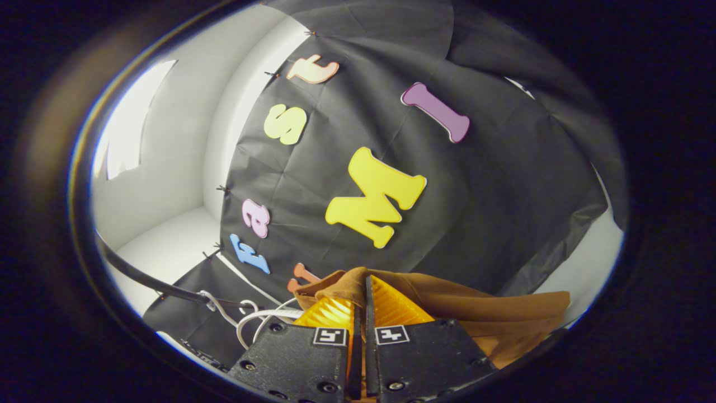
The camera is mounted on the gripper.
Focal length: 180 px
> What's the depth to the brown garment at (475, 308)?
Looks like 0.127 m.
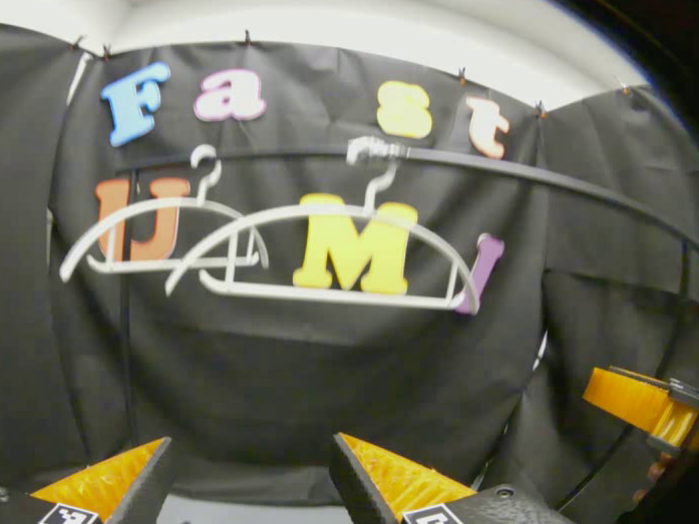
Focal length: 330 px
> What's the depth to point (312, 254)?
Looks like 0.777 m.
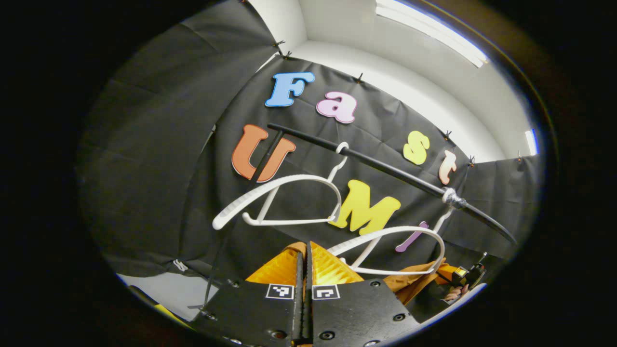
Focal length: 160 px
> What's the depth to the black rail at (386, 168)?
Looks like 0.221 m.
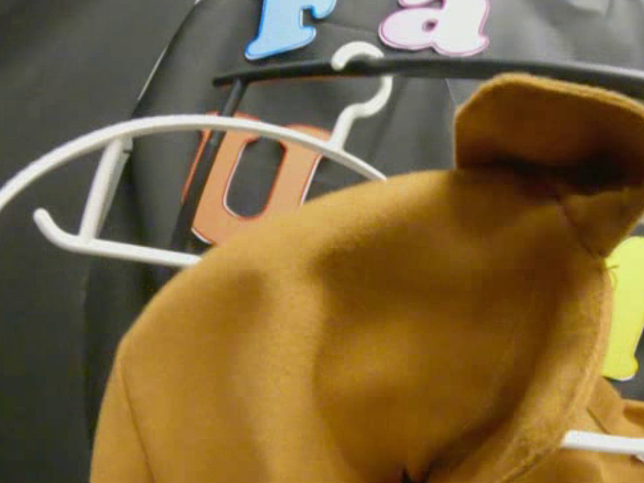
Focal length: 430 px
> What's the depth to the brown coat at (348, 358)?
Looks like 0.112 m.
